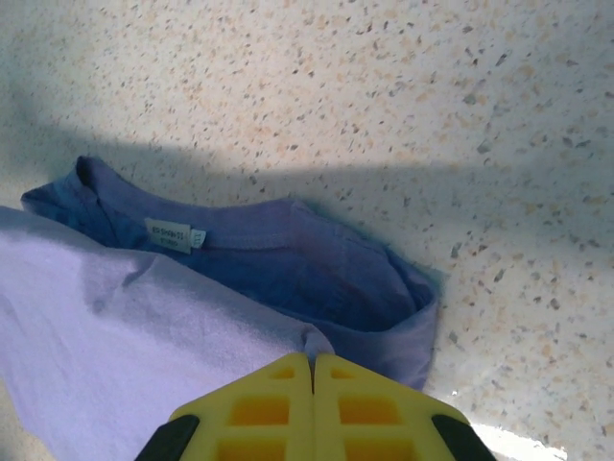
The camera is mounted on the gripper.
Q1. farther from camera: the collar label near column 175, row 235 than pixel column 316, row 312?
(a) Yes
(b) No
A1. a

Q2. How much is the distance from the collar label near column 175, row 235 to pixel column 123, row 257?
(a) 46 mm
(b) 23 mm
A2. a

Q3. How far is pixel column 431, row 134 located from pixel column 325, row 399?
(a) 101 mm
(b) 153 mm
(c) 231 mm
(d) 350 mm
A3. a

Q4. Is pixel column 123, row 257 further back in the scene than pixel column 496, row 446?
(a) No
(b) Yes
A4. b

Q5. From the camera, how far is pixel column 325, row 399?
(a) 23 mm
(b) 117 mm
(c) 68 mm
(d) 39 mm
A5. c

